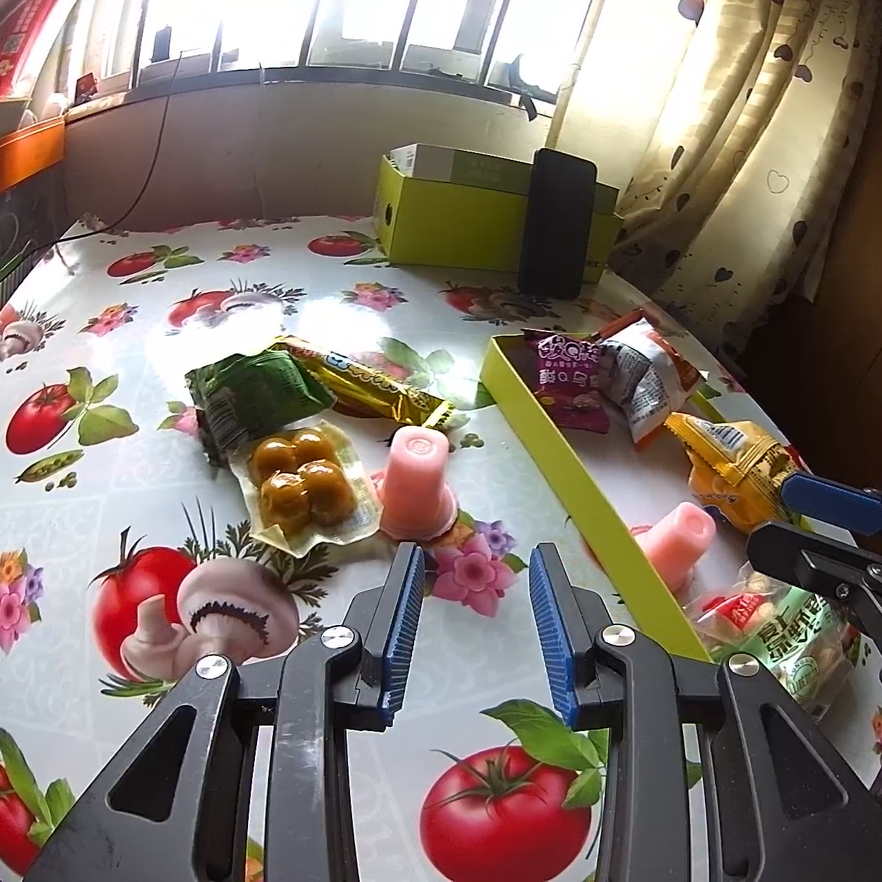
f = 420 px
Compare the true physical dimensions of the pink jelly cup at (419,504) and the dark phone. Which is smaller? The pink jelly cup
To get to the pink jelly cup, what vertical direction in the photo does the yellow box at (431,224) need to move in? Down
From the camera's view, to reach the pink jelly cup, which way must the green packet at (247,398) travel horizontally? Right
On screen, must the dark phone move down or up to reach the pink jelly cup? Down
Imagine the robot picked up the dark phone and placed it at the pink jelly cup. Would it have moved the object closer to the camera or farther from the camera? Closer
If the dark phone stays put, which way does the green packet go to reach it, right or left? Right
